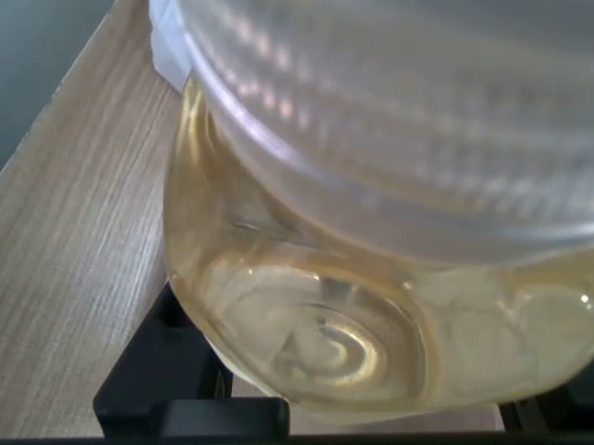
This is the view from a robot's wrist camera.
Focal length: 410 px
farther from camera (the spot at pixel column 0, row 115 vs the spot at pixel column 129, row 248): the spot at pixel column 0, row 115
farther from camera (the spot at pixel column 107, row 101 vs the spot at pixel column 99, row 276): the spot at pixel column 107, row 101
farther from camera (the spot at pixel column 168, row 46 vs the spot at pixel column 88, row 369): the spot at pixel column 168, row 46
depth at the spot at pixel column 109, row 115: 0.271 meters
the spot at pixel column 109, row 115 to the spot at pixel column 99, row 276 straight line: 0.110 meters
